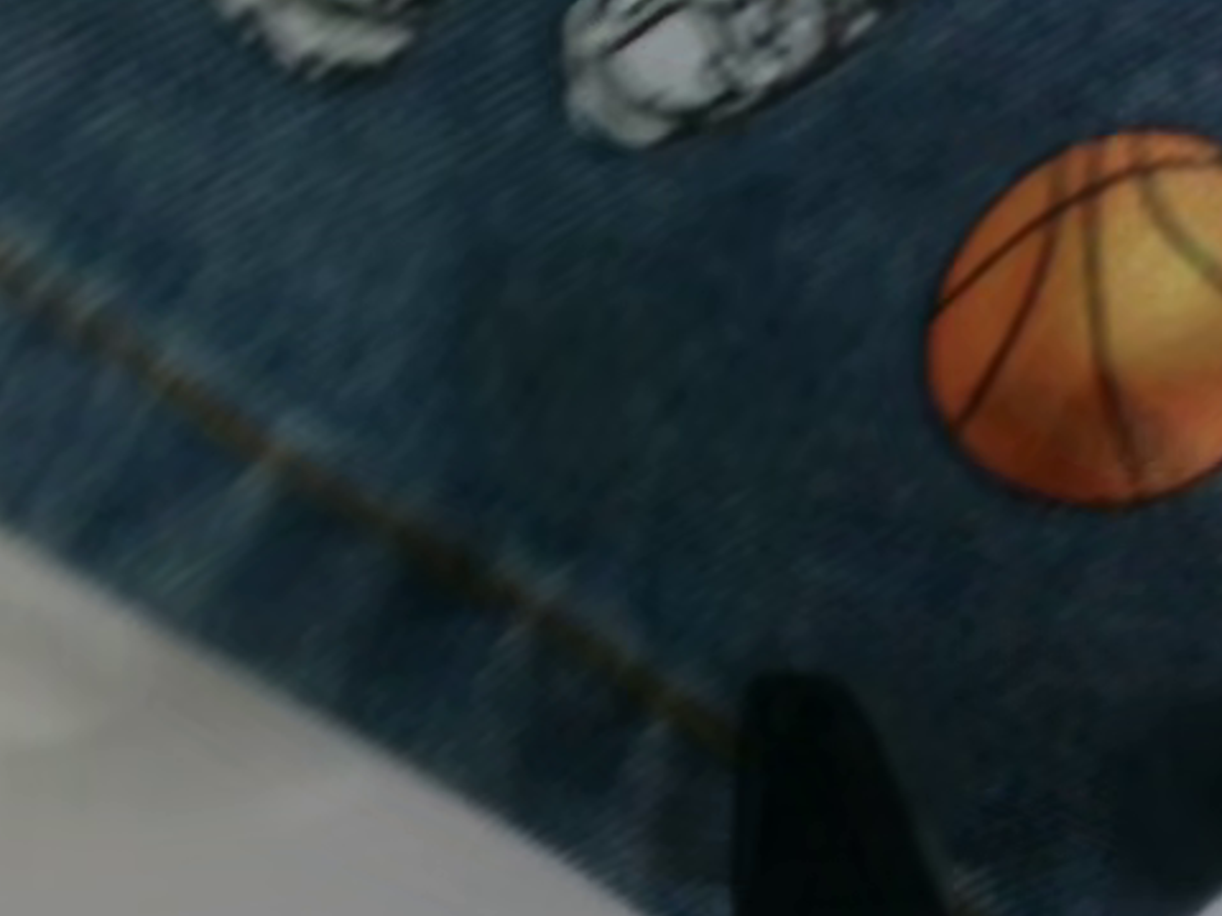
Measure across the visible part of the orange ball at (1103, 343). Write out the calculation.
True span ≈ 2.8 cm
Endpoints: (1103, 139), (1103, 506)
Span in pixels = 506 − 139 = 367 px
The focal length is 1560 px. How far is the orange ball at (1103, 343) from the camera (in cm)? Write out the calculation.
Distance = focal length × true span / span in pixels = 1560 × 2.8 / 367 = 11.9 cm
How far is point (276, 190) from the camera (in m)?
0.107
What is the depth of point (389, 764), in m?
0.131
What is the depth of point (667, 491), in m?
0.118
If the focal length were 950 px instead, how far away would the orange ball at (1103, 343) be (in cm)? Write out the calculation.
Distance = focal length × true span / span in pixels = 950 × 2.8 / 367 = 7.2 cm
